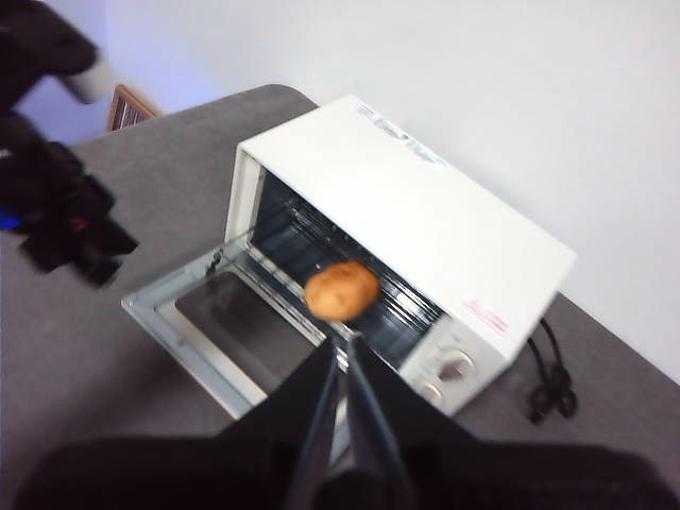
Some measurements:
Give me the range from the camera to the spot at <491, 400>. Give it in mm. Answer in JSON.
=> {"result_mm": 636}
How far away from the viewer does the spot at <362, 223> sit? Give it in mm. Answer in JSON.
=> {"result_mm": 483}
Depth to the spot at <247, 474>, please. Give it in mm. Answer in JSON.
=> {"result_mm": 52}
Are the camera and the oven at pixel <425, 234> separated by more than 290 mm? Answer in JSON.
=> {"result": true}
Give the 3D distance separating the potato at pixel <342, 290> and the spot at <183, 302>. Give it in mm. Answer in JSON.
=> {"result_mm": 218}
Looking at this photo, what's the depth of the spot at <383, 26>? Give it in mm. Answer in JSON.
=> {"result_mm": 773}
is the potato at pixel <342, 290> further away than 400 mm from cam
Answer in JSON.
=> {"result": true}
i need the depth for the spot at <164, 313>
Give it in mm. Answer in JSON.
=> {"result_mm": 585}
